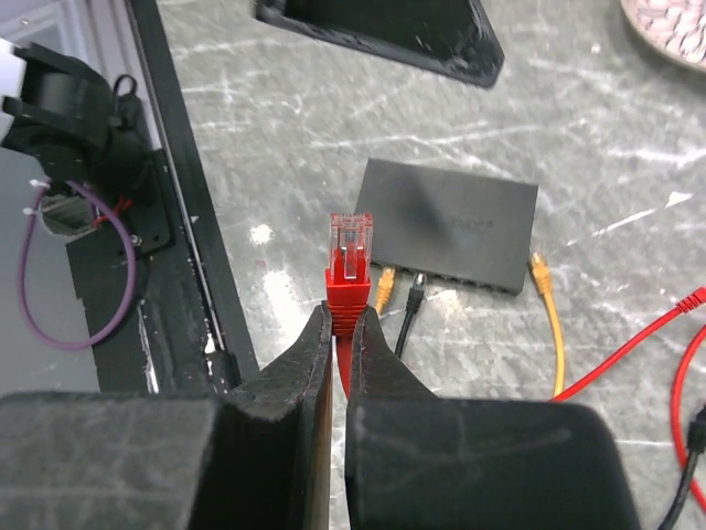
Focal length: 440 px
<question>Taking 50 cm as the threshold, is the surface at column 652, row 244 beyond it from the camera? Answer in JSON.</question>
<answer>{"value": false}</answer>
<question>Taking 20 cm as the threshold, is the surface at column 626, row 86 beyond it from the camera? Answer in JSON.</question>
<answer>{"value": true}</answer>
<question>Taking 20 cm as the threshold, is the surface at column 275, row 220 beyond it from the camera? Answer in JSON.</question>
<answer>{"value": true}</answer>
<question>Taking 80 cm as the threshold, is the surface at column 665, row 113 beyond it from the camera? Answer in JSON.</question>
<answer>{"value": false}</answer>
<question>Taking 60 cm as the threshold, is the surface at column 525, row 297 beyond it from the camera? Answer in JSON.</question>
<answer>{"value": false}</answer>
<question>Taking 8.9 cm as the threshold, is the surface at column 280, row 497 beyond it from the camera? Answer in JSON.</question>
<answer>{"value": false}</answer>
